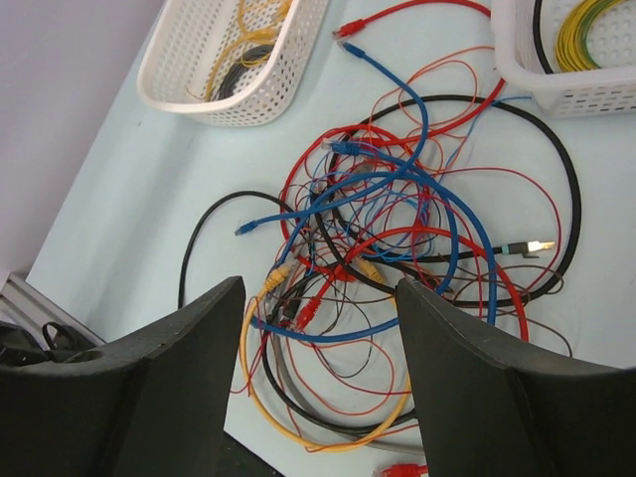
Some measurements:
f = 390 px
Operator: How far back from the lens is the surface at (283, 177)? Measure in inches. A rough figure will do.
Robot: That's 19 inches.
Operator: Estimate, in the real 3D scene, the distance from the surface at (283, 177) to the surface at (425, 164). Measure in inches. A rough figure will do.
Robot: roughly 7 inches
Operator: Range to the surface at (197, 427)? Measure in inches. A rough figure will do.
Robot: Somewhere near 4 inches.
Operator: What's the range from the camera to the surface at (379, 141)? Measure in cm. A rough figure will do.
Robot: 43 centimetres, roughly.
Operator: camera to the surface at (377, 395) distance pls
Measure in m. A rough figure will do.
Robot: 0.37 metres.
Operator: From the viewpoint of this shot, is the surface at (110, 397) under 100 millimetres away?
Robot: yep
